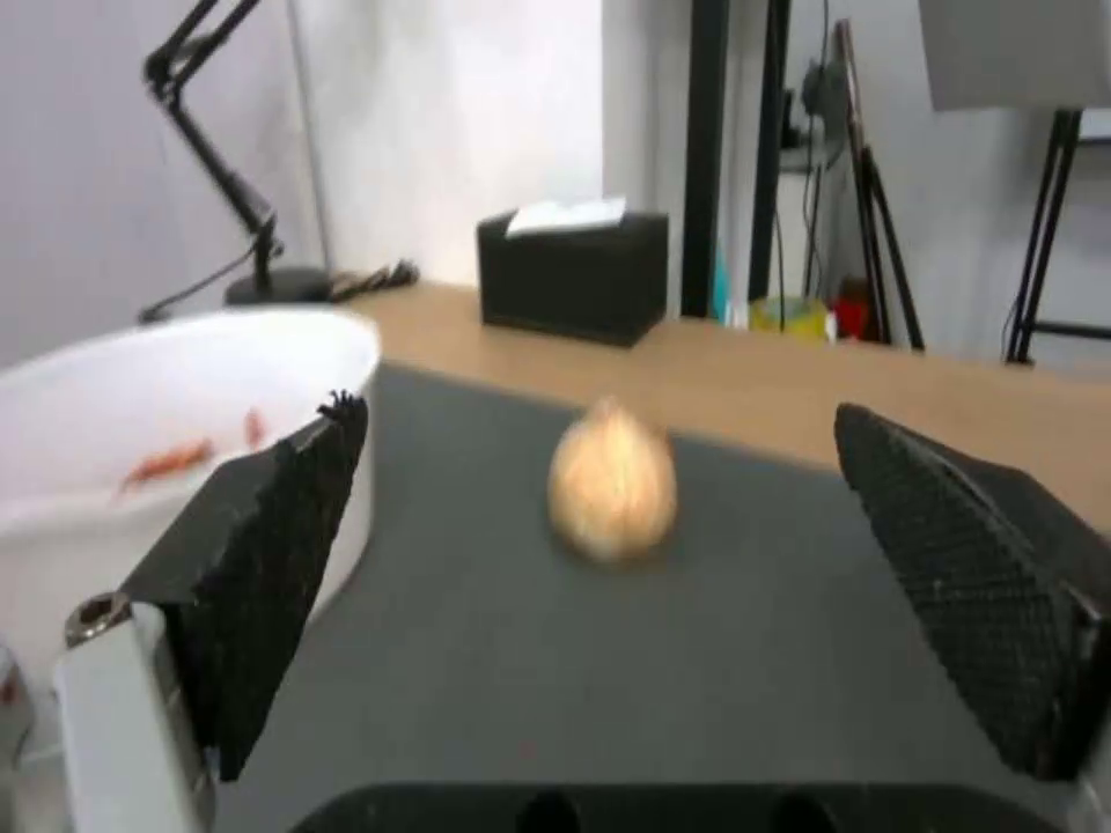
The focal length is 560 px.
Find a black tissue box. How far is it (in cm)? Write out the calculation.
Position in the image: (574, 275)
Endpoints: (478, 267), (667, 273)
Size in the image = √((667 − 478)² + (273 − 267)²) = 189 px
Actual size ≈ 22.0 cm
Distance = focal length × actual size ÷ size in the image = 560 × 22.0 ÷ 189 = 65.2 cm
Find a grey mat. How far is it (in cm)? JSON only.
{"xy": [578, 682], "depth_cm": 26.5}
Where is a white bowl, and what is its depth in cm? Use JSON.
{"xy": [126, 465], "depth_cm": 36.3}
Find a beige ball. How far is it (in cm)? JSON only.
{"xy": [612, 484], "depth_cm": 31.4}
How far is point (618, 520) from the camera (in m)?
0.31
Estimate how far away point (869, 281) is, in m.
2.33
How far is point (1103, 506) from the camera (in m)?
0.35
